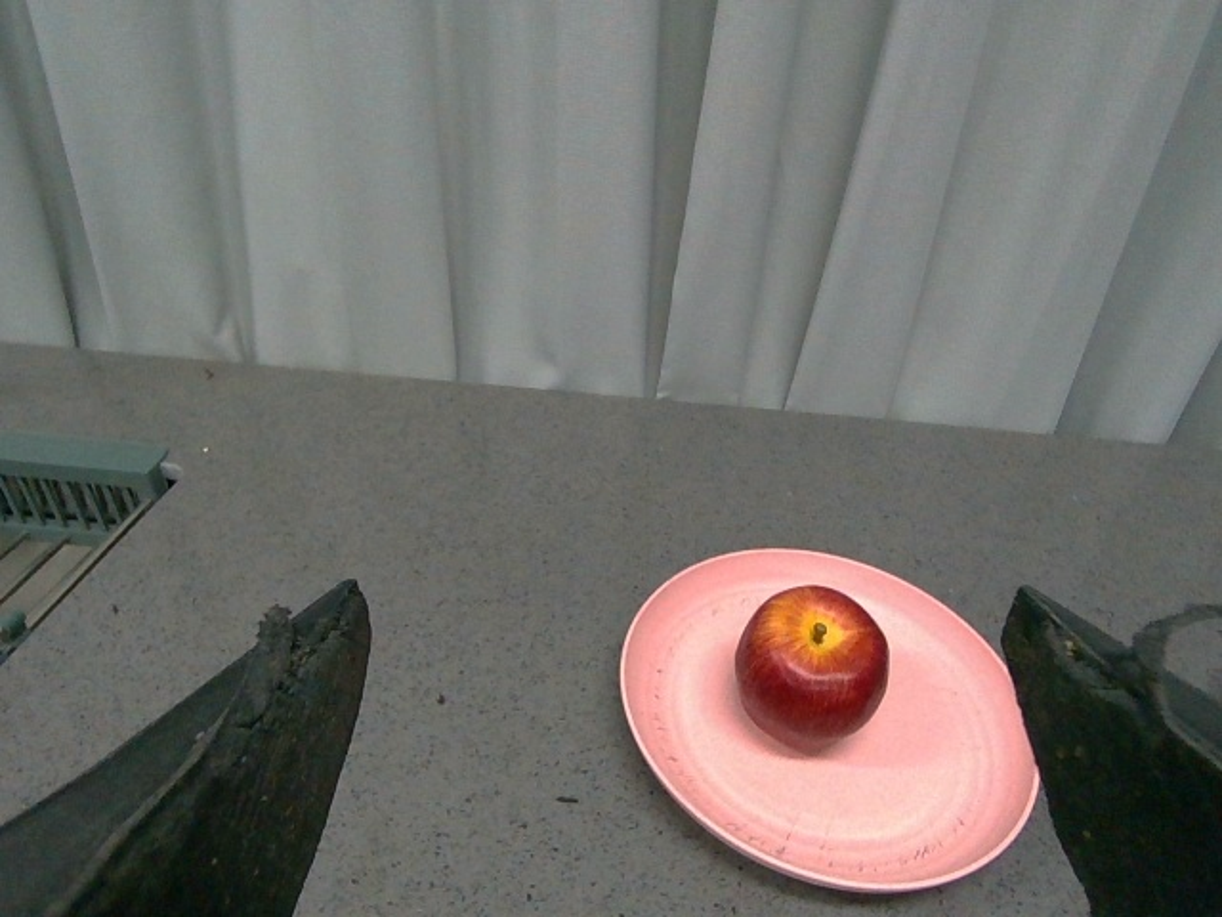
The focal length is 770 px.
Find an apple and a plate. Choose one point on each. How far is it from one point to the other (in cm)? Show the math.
Apple: at (812, 658), depth ≈ 38.0 cm
Plate: at (913, 801), depth ≈ 38.9 cm
Difference across the image ≈ 9.4 cm
Depth difference = 38.9 - 38.0 = 0.9 cm
Distance = sqrt(difference across the image^2 + depth difference^2) = sqrt(9.4^2 + 0.9^2) = 9.4 cm
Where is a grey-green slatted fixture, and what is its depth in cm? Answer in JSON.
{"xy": [73, 491], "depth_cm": 60.7}
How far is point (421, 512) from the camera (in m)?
0.57
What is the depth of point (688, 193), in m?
0.64
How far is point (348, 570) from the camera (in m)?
0.52
